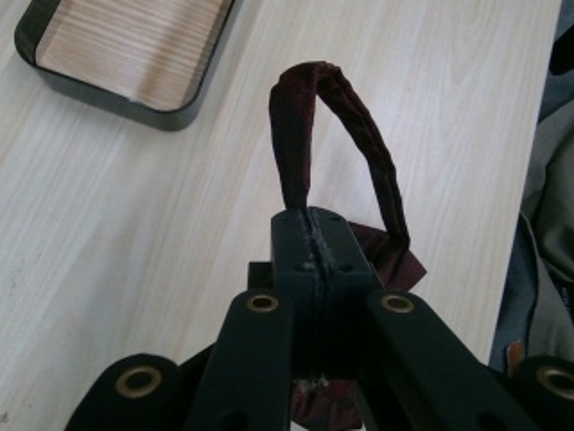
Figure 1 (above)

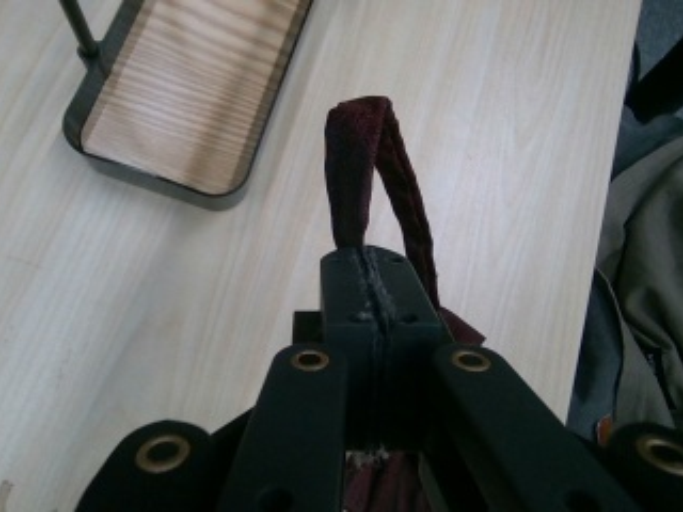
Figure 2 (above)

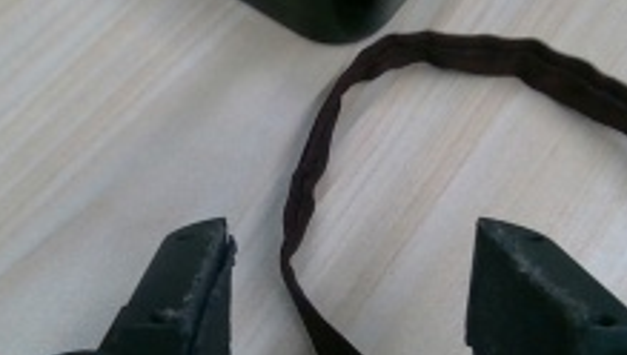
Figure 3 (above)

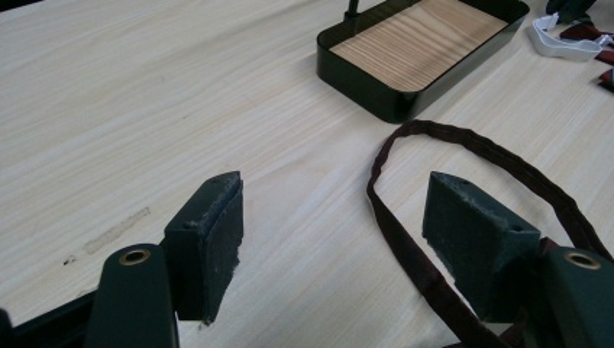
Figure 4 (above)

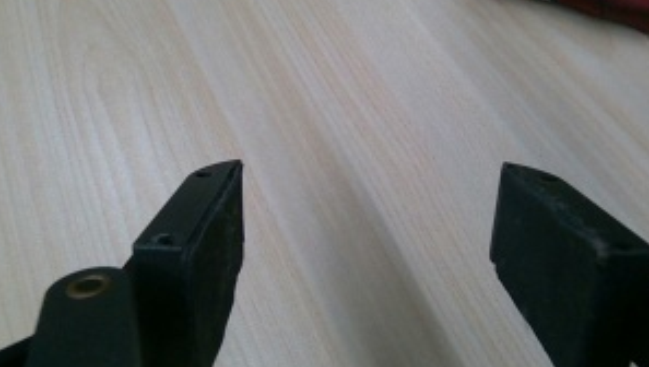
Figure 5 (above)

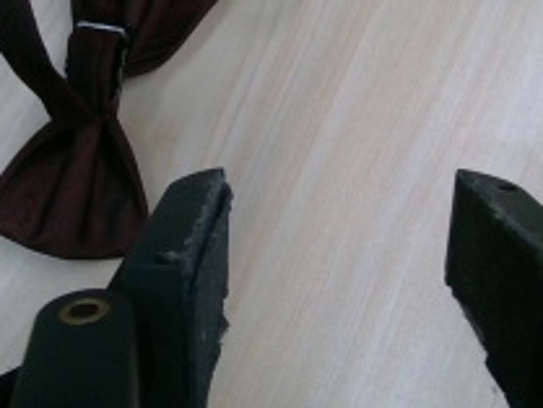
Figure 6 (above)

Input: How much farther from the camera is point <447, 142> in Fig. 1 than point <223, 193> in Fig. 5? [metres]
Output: 0.187
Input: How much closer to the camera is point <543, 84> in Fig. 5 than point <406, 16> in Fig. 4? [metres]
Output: 0.146
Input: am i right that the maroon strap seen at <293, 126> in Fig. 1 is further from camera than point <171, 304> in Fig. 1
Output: No.
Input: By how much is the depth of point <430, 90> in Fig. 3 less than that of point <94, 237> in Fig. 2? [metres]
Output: 0.076
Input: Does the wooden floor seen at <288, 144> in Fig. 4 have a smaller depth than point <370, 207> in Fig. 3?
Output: No.
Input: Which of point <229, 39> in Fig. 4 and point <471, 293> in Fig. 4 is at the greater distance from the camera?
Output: point <229, 39> in Fig. 4
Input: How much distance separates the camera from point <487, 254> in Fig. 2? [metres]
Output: 0.298
